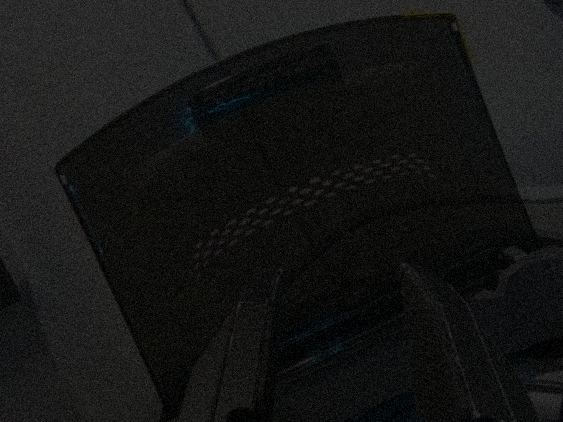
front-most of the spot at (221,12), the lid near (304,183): lid near (304,183)
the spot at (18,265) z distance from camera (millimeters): 548
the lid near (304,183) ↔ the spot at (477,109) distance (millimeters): 209
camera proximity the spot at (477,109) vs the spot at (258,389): spot at (258,389)
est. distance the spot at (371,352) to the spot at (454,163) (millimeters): 213
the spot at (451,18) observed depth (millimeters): 464
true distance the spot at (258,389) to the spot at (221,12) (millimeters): 598
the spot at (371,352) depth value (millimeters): 405
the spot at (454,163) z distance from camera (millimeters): 444
